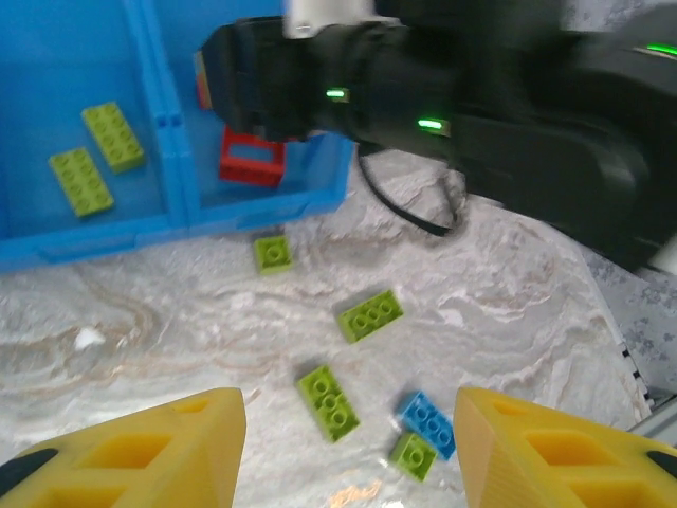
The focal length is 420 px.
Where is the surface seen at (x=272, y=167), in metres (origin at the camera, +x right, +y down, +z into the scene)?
(-0.072, -0.088, 0.422)

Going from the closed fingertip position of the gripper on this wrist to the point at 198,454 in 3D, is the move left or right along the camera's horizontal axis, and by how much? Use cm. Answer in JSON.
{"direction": "left", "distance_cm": 2.5}

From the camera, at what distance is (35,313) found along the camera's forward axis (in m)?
0.34

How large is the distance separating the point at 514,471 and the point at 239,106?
9.13 inches

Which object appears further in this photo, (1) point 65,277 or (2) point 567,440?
(1) point 65,277

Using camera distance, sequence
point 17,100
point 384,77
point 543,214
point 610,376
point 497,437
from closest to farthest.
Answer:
1. point 497,437
2. point 543,214
3. point 384,77
4. point 17,100
5. point 610,376

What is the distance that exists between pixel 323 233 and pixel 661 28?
355 millimetres

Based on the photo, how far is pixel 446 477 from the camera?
41.0 cm

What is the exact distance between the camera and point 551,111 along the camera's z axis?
0.12 metres

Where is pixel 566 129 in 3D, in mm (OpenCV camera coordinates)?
(64, -36, 118)

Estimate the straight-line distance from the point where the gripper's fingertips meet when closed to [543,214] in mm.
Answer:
90

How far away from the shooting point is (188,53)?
1.498 ft

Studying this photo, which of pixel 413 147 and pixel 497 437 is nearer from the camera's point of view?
pixel 497 437

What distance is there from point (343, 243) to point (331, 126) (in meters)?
0.25

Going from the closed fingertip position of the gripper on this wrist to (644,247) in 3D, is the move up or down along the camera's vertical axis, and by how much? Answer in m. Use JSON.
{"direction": "up", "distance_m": 0.037}

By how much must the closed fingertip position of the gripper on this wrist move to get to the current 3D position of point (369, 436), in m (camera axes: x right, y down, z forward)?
(0.024, 0.141, 0.307)

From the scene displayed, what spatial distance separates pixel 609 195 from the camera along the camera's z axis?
11.5cm

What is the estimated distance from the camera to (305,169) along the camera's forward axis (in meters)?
0.46

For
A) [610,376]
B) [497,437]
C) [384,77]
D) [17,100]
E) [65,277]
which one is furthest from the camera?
[610,376]

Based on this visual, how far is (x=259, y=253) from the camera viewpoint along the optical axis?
40.2 cm

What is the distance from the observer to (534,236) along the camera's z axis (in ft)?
1.83

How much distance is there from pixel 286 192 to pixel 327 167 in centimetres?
6.3

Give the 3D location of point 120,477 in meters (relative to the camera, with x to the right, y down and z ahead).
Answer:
(-0.031, 0.031, 0.057)

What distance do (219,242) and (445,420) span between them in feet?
0.94

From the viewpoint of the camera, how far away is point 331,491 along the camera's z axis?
1.221 feet

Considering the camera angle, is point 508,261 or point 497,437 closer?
point 497,437

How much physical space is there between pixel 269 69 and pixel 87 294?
270mm
